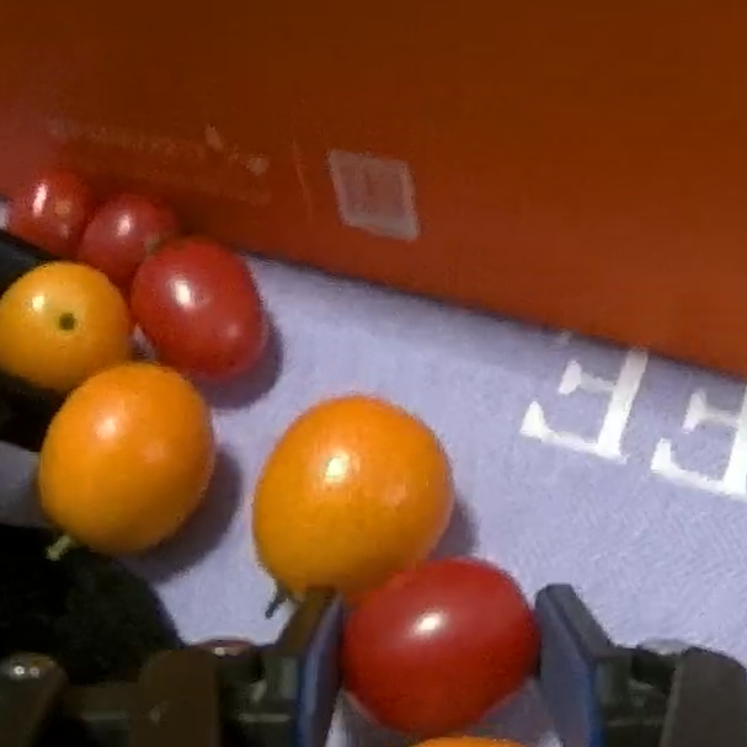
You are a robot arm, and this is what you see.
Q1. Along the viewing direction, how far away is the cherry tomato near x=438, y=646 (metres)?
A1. around 0.131m

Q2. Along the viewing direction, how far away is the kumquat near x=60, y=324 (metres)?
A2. around 0.199m

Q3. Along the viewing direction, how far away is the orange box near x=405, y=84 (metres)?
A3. around 0.176m

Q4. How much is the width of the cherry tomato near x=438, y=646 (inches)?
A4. around 1.2in

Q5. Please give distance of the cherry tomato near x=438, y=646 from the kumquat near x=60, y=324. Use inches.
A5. around 4.8in

